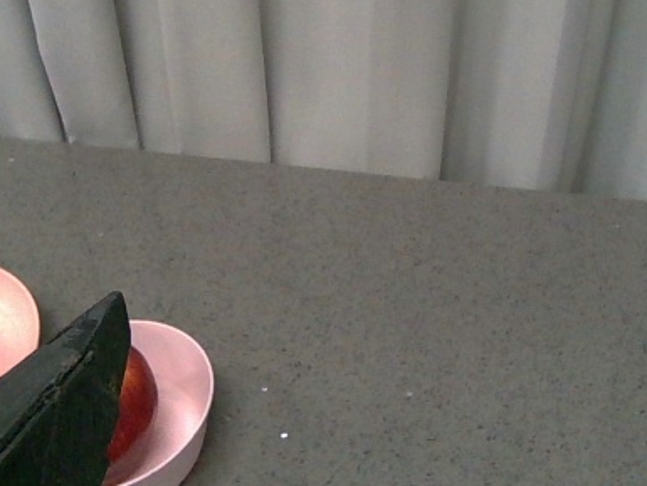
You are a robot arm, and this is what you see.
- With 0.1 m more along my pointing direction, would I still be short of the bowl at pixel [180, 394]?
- Yep
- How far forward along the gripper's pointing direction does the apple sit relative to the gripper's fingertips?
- 0.175 m
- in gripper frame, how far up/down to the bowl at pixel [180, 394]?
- 0.278 m down
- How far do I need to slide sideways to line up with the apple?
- 0.119 m left
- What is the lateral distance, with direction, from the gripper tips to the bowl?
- 0.109 m left
